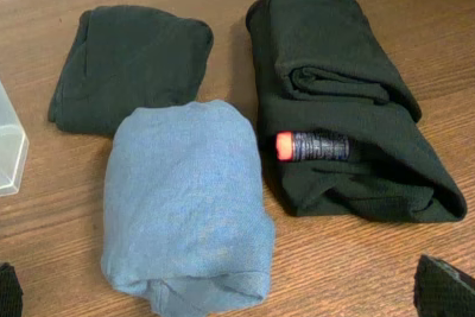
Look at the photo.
Prompt: Which half of the photo should I crop off to remove the dark cloth near column 330, row 86, left or right?
Response: right

Prompt: To approach the dark cloth near column 330, row 86, should a gripper at the image's centre head left or right in the picture?
Response: right

